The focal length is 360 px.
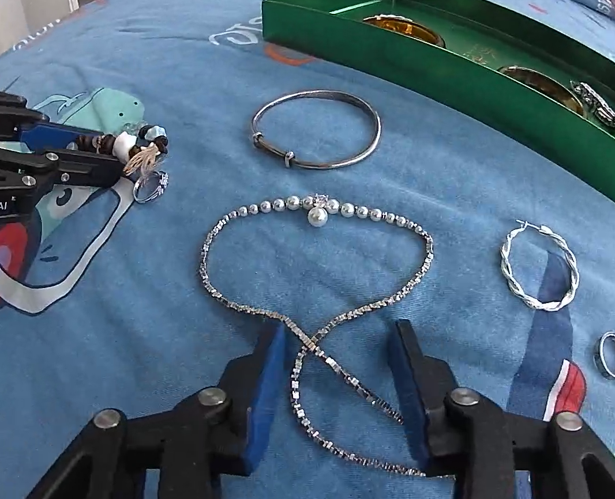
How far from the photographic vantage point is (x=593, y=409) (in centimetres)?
9.2

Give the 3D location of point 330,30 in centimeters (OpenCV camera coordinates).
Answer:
(1.3, -14.7, 20.5)

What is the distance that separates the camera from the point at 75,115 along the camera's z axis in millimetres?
214

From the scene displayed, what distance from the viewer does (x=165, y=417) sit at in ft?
0.243

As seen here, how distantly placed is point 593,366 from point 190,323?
15.8 cm

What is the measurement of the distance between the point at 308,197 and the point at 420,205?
0.159 feet

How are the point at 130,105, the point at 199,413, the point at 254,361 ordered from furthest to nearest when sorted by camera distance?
the point at 130,105 → the point at 254,361 → the point at 199,413

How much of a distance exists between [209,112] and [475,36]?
0.267m

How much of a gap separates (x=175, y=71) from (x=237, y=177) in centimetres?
13.6

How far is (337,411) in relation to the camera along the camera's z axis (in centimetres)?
10.4

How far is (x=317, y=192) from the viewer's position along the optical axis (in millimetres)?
155

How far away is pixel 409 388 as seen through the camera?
3.34 inches

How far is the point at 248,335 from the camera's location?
121 mm

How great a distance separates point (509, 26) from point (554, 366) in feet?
1.162

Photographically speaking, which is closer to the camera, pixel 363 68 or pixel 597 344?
pixel 597 344

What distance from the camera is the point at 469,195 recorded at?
149 mm

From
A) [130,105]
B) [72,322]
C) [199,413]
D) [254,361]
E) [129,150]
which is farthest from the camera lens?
[130,105]

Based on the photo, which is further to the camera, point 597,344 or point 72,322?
point 72,322

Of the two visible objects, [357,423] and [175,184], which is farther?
[175,184]

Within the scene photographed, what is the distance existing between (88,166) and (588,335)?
23.8cm

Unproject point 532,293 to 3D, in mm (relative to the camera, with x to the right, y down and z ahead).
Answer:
(88, 18, 120)

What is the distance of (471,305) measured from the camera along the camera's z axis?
0.394 feet

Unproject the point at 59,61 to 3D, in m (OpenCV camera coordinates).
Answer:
(-0.292, -0.209, 0.292)
